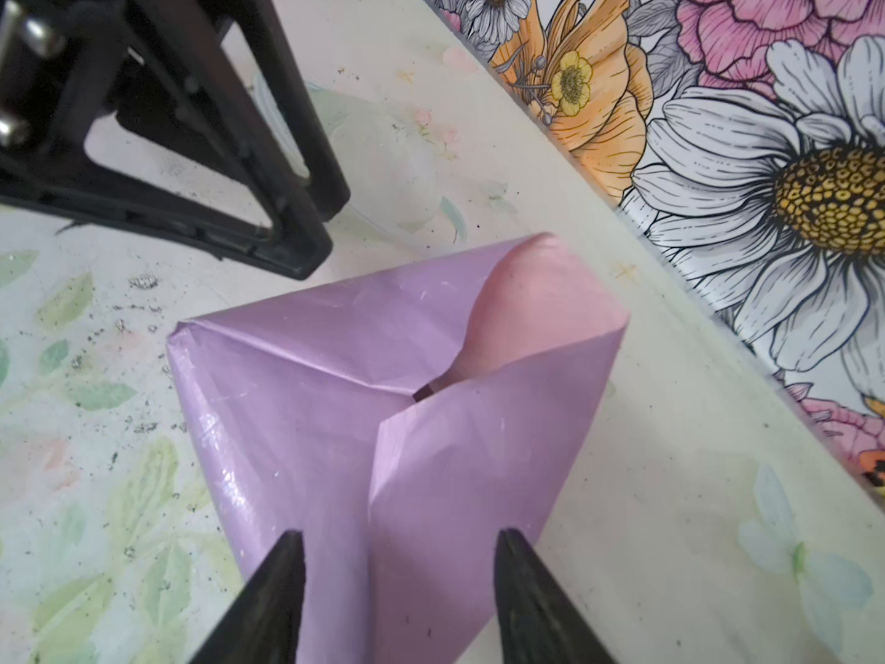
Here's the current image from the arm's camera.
The alignment correction needed for the small dark slit at (x=423, y=391) in the tool frame is 9 mm right and 9 mm up.
Looking down the gripper's axis, the fingertips are behind the small dark slit at (x=423, y=391) by 46 mm.
